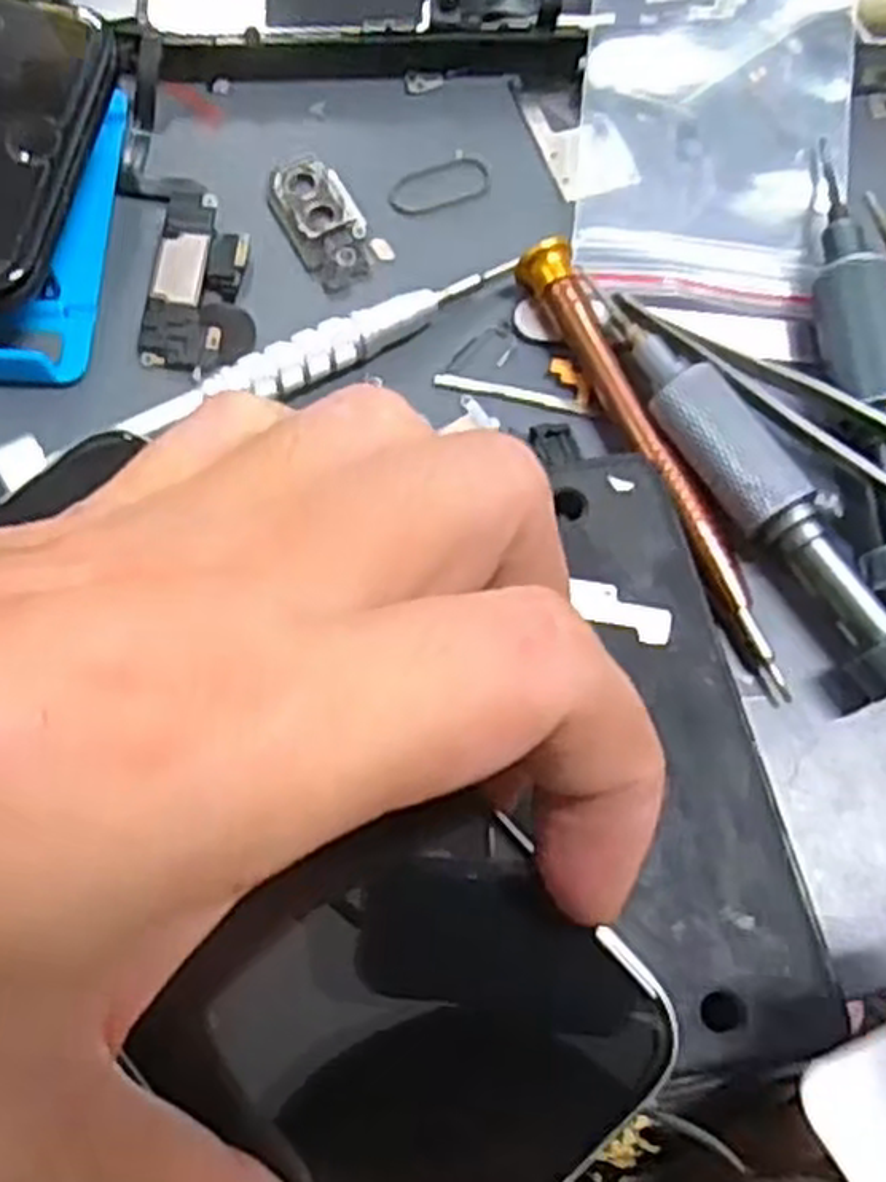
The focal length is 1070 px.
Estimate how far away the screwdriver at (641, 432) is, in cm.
21.8
